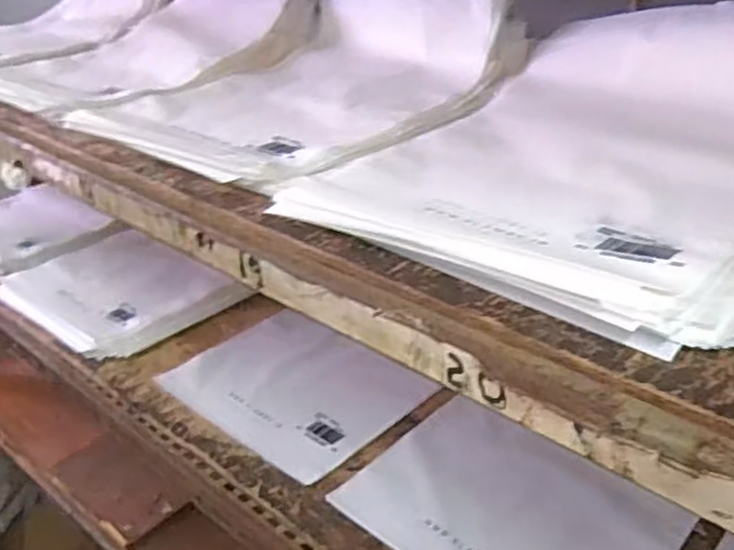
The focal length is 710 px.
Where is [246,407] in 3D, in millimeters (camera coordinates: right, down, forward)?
(-141, 157, 854)

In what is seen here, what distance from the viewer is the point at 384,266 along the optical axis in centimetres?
45.1

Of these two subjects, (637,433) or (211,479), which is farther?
(211,479)

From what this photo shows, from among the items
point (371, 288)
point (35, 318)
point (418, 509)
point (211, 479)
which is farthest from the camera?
point (35, 318)

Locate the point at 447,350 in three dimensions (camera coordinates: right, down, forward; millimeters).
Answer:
(46, 42, 391)

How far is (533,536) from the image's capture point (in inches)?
25.15

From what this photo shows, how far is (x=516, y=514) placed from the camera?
26.03 inches

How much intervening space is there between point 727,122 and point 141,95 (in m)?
0.59

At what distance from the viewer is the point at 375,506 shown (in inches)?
27.46

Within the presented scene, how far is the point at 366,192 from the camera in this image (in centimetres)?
52.8

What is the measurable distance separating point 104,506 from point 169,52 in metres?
0.69

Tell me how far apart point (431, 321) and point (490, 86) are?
1.298 feet

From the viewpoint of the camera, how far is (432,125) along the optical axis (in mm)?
661

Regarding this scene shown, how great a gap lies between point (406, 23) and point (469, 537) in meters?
0.55

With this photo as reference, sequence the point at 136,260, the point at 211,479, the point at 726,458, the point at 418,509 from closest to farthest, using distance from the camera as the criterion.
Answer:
the point at 726,458
the point at 418,509
the point at 211,479
the point at 136,260

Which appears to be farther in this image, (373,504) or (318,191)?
(373,504)

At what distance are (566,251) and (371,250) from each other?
0.13 meters

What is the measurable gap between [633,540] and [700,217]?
330mm

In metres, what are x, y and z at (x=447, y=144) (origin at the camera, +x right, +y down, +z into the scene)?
(0.070, -0.112, 0.607)

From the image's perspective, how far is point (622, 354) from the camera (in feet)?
1.14

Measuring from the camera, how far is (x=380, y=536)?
66.5cm

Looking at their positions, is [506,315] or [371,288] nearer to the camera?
[506,315]

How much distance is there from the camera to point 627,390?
1.071 ft
